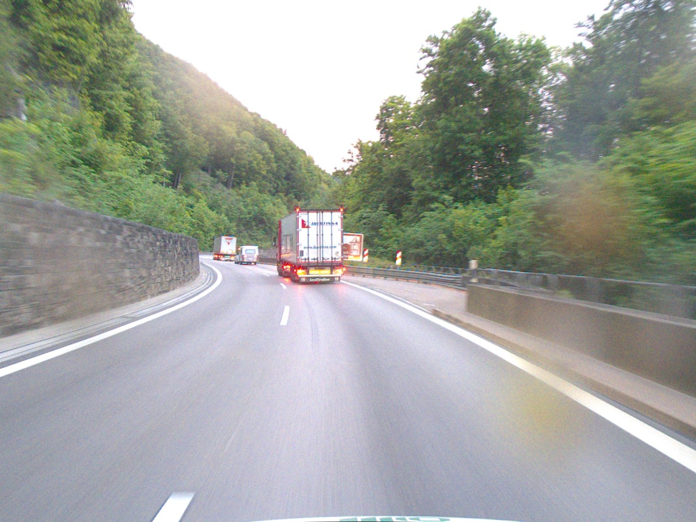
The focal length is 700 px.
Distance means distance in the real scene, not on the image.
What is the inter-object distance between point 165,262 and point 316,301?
25.8ft

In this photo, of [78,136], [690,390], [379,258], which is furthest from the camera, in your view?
[379,258]

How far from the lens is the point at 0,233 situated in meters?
13.1

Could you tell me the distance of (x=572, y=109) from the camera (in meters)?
62.6

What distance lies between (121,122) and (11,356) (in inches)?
1886

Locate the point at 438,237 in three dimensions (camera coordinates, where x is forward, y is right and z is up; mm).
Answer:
(55488, 7182, 1801)

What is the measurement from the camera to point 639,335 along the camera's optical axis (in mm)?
8747

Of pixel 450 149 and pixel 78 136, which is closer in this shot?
pixel 78 136

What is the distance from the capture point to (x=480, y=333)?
14.1 metres

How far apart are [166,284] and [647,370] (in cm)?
2325

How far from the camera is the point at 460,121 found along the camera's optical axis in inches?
2654

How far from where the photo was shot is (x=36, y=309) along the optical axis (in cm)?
1455

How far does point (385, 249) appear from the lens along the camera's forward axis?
73116mm

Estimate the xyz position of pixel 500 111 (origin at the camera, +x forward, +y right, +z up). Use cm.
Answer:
(6973, 1522, 1425)

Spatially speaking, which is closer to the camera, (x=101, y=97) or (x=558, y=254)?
(x=558, y=254)

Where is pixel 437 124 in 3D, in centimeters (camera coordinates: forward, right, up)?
(6847, 877, 1276)

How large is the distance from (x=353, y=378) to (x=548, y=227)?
25923 millimetres

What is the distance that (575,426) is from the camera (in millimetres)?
6321

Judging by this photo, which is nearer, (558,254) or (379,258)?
(558,254)

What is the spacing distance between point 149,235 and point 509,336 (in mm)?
16934

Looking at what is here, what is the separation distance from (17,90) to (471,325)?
2125cm

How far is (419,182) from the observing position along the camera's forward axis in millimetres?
70362

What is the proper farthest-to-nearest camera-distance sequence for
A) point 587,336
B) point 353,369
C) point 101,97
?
point 101,97
point 587,336
point 353,369
